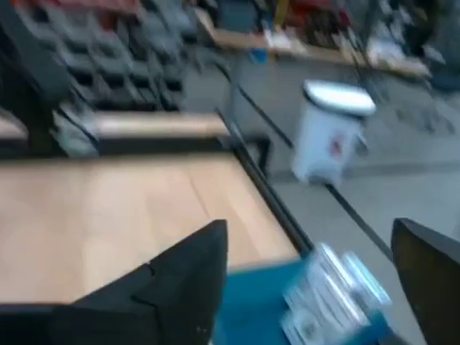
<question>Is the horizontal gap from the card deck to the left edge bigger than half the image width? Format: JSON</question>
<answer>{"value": "yes"}</answer>
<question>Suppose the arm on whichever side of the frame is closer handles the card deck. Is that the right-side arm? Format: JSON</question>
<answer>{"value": "yes"}</answer>
